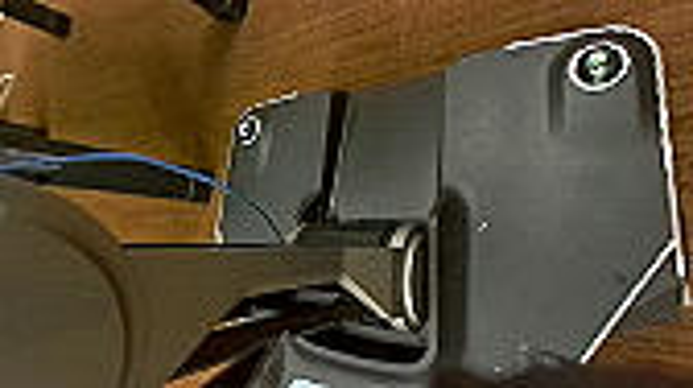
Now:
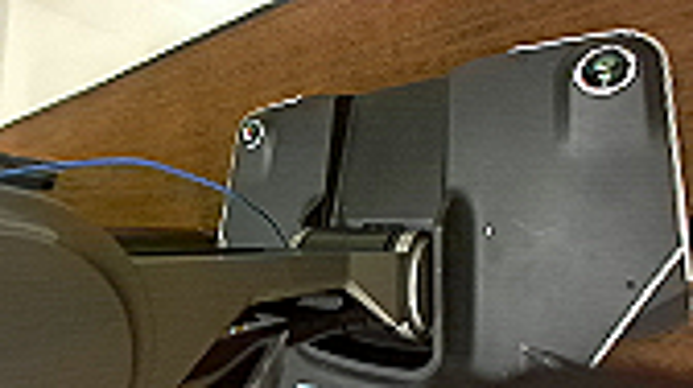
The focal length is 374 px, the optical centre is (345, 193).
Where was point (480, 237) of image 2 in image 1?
[474, 233]
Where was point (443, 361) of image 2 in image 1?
[438, 356]
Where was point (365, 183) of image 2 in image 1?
[360, 180]
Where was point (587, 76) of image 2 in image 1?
[581, 72]
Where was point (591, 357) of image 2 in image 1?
[583, 351]
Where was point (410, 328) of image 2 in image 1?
[405, 324]
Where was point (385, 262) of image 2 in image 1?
[380, 257]
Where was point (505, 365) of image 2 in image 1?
[498, 361]
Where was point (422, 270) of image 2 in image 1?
[418, 265]
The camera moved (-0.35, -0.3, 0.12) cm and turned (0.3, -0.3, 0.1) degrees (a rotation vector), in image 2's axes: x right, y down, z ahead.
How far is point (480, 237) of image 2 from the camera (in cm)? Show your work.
Match in image 1: (474, 233)
Lens distortion: small
Without the rotation = (474, 233) rotated by (-0.3, 0.3, -0.1) degrees = (476, 235)
Parallax in x = 476 - 480 = -4 px, too small to triangulate
Estimated depth ~ 44.5 cm
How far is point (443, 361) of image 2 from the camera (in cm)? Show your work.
Match in image 1: (438, 356)
Lens distortion: small
Without the rotation = (438, 356) rotated by (-0.3, 0.3, -0.1) degrees = (441, 358)
Parallax in y = 358 - 361 = -3 px, too small to triangulate
Estimated depth ~ 42.5 cm
